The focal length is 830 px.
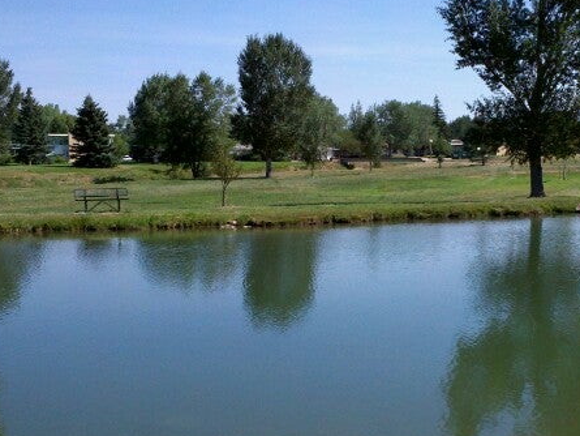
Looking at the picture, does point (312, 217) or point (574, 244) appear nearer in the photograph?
point (574, 244)

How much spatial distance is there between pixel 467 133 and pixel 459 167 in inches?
1315

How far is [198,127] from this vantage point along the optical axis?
61.0m

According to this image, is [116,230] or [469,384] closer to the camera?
[469,384]

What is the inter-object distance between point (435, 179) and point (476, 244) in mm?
30849

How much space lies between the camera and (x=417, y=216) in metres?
31.4

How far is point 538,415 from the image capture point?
8970 millimetres

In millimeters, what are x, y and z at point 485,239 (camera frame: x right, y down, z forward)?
(6058, 661, 25363)

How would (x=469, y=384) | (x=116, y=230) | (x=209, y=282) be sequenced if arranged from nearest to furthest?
1. (x=469, y=384)
2. (x=209, y=282)
3. (x=116, y=230)

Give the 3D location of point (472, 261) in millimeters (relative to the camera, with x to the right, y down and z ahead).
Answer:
(4624, 1102, 20739)

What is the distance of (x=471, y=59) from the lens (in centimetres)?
3617

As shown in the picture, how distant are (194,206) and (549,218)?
47.0 ft

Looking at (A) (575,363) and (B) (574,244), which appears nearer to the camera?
(A) (575,363)

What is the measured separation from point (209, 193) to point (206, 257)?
67.7 feet

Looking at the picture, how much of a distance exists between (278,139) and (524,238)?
41.1 metres

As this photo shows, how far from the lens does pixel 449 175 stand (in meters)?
57.4

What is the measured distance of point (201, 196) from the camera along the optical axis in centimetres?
4098

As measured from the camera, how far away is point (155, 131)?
77.6 meters

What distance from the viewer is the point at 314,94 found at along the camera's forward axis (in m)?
68.6

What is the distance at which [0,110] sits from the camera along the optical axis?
232 ft

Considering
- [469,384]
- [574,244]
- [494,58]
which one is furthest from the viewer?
[494,58]

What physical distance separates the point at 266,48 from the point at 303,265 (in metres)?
47.7

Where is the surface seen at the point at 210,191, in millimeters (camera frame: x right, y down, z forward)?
(-4218, -1411, 44595)
